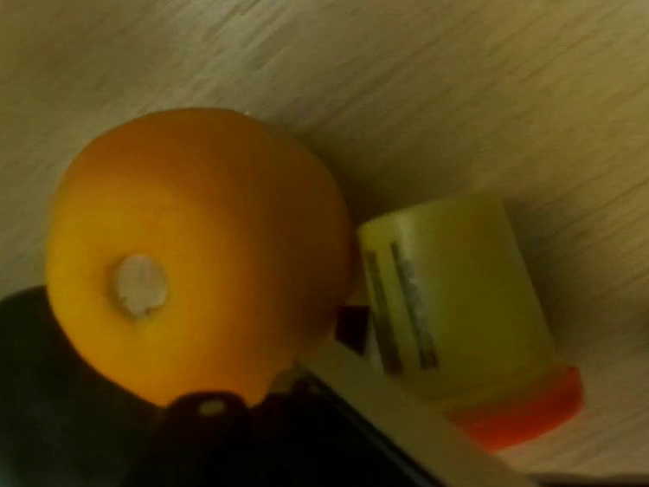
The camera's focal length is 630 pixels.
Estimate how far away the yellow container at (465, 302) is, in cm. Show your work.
Physical size ≈ 5.6 cm
Opposite edges: (403, 208), (509, 446)
Size in pixels = √((509 − 403)² + (446 − 208)²) = 261 px
Distance = focal length × physical size / size in pixels = 630 × 5.6 / 261 = 13.5 cm
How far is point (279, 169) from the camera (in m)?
0.139
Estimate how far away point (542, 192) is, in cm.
17.3
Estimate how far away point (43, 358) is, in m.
0.170
